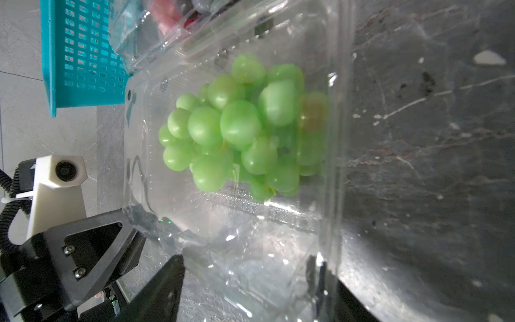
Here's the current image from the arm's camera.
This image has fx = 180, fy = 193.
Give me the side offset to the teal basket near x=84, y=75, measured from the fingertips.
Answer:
24.7 centimeters left
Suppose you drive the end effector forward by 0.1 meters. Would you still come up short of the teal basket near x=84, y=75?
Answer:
yes
